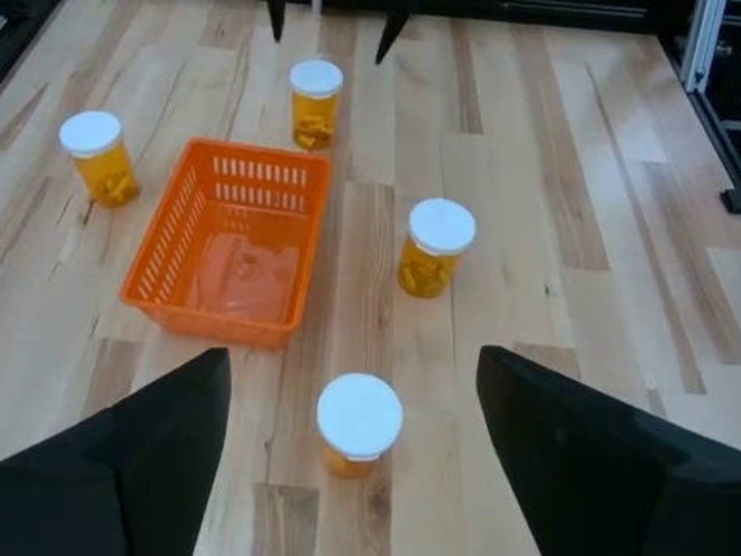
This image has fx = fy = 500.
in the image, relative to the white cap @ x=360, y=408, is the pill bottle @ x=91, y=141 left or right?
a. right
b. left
b
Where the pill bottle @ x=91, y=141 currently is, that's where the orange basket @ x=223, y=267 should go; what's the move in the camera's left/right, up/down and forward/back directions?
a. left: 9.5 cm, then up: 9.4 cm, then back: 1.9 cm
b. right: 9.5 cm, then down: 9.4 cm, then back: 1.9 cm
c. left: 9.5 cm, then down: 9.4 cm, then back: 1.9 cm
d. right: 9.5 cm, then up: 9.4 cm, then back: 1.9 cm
a
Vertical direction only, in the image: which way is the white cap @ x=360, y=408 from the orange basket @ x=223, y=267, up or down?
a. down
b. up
a
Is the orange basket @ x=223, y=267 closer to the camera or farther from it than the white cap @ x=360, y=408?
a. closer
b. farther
b
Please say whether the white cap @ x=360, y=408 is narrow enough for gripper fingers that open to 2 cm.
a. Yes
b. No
b
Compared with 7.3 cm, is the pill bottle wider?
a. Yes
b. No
b
